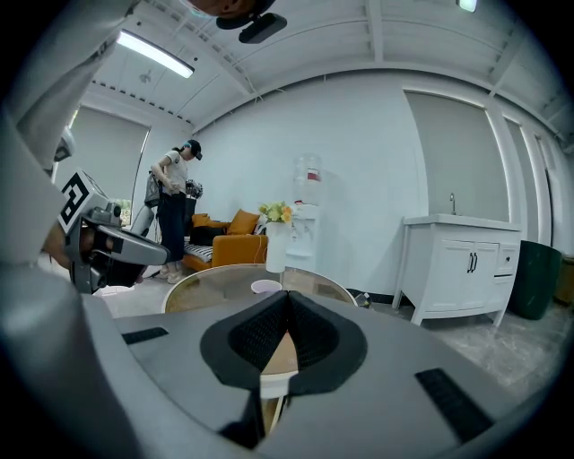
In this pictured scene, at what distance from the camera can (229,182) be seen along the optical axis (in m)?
1.948

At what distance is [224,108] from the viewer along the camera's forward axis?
1.996 m

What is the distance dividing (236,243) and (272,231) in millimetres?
664

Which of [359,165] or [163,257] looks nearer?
[163,257]

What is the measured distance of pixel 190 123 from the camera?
2.426 meters

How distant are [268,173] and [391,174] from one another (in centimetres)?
134.6

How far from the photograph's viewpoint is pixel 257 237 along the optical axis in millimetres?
1426

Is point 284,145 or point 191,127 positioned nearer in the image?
point 284,145

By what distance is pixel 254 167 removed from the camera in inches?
68.42

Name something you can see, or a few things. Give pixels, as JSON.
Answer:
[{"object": "white cabinet", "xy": [460, 261]}]

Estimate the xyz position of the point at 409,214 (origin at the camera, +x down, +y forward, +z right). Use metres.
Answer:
(-0.088, 0.974, 1.077)

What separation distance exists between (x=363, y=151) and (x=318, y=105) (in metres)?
0.870

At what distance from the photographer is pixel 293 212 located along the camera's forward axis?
1116mm

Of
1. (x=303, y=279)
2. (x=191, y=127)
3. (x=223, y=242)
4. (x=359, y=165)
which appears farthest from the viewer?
(x=191, y=127)

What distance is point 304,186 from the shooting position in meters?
1.141

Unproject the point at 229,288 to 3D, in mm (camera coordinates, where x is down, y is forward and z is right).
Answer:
(237, 457, -219)

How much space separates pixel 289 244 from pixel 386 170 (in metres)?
1.131

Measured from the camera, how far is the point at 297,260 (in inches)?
42.91
